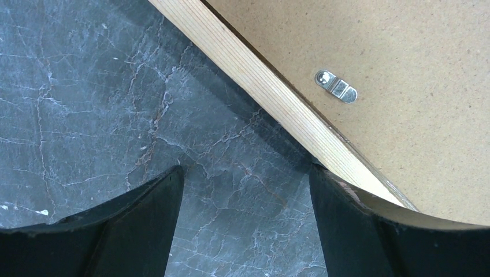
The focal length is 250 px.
- Is the small metal clip inside 9 centimeters of the manipulator's finger tips?
- yes
